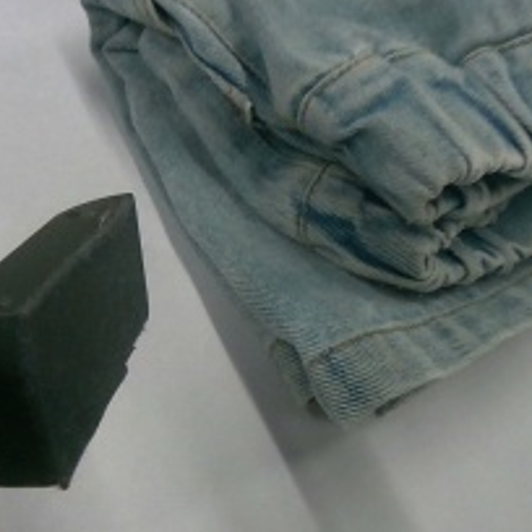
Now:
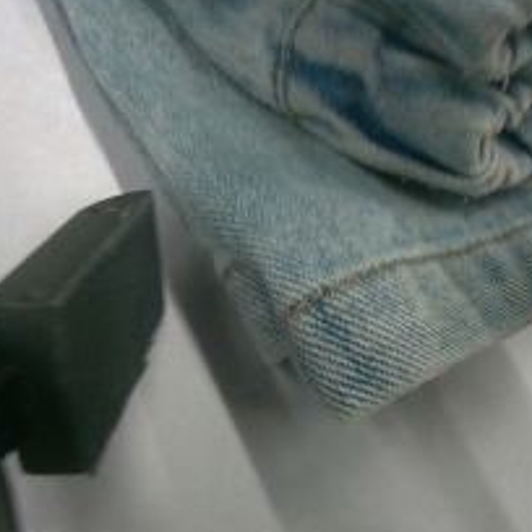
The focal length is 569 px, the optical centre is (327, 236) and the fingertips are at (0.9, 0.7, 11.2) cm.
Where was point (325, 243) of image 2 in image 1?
[331, 323]
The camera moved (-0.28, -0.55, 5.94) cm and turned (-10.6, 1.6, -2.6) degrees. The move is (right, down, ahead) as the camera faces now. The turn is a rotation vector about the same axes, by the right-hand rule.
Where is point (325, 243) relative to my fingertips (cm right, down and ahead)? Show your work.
Same point in image 1: (331, 323)
Lens distortion: small
With the camera's turn undone = (331, 323) rotated by (10.6, -1.6, 2.6) degrees = (314, 217)
Parallax in y = 217 - 243 = -26 px
Pixels from centre = 217 - 236 = -19 px
Depth = (focal length * move down - pixels from centre * move ahead) / parallax = (569 * (-0.55) - (-19) * 5.94) / (-26) = (-312.95 - (-112.86)) / (-26) = -200.09 / (-26) = 7.7 cm
Right of the camera = (x - centre x) * depth / focal length = (325 - 327) * 7.7 / 569 = 0.0 cm
Down from the camera = (y - centre y) * depth / focal length = (243 - 236) * 7.7 / 569 = 0.1 cm
Offset = (right, down, depth) - fingertips = (0.0, 0.1, 7.7) - (0.9, 0.7, 11.2) = (-0.9, -0.6, -3.5) cm
Would closing now pinch that exact spot? maybe
